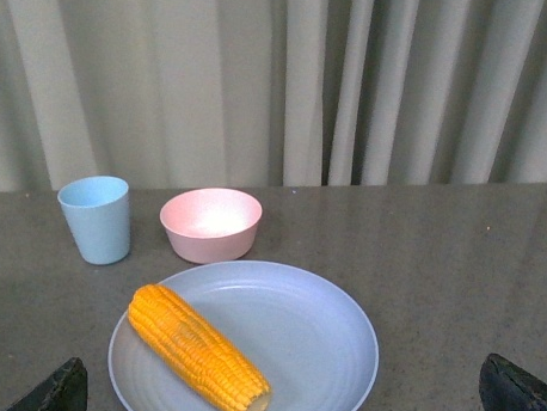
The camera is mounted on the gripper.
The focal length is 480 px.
If you push the corn sideways from its right side, as seen from the camera, does it move away from the gripper or toward the gripper?
away from the gripper
Would the corn survive a crop that discards everything to the left of the gripper?
no
